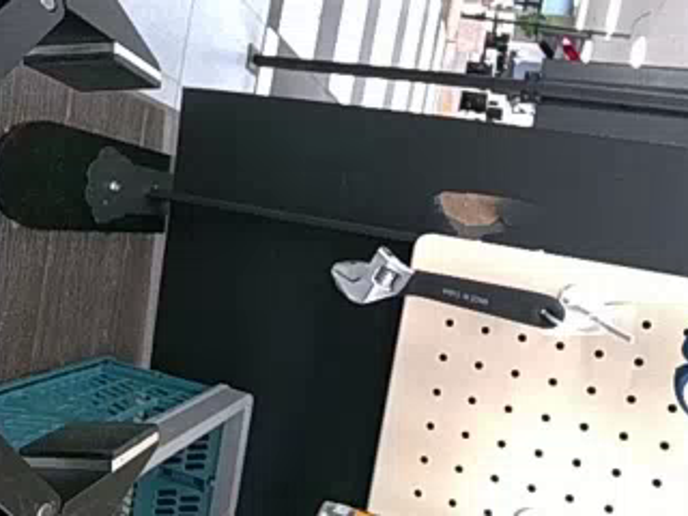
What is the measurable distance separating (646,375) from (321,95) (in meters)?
2.62

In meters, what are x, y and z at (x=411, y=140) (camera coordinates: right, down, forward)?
(0.062, -0.107, 0.420)

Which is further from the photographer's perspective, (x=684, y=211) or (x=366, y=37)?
(x=366, y=37)

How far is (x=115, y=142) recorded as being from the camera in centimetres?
41.7

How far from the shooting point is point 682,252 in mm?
353

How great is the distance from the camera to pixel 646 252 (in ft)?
1.18

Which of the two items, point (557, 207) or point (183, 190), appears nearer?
point (557, 207)

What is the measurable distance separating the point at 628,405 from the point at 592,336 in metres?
0.06

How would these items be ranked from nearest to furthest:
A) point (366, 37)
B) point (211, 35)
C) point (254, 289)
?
point (254, 289) < point (211, 35) < point (366, 37)

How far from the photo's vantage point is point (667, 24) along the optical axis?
3.91 meters

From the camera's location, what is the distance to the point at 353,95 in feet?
9.81

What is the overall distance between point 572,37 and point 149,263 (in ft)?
16.98

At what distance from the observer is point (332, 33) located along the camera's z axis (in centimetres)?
249.5

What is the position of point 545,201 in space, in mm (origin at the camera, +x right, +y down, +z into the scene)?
(172, -49, 385)

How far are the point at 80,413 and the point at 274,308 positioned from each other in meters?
0.18

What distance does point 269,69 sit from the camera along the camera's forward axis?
212.2 cm

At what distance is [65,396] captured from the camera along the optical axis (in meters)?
0.39
